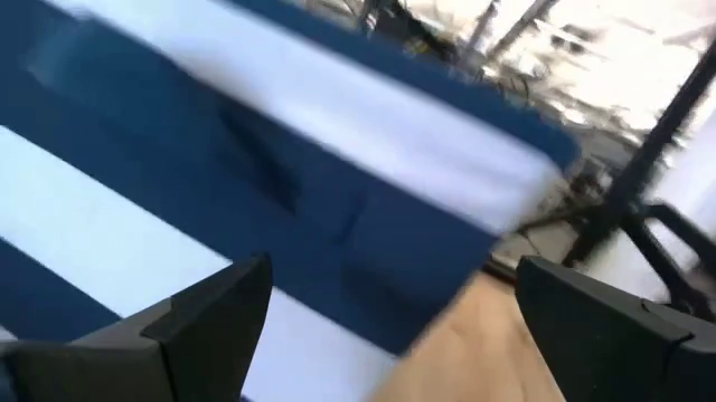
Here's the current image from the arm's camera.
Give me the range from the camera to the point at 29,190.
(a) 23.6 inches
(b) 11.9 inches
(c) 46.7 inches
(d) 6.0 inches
d
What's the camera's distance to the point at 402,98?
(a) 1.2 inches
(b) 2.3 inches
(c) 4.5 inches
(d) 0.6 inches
c
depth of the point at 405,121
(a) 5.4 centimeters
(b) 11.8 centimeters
b
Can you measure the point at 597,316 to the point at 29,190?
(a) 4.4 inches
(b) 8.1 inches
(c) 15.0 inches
b
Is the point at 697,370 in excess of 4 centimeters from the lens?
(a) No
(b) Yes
b
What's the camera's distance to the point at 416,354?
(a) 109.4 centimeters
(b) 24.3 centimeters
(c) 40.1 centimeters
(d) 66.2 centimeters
c
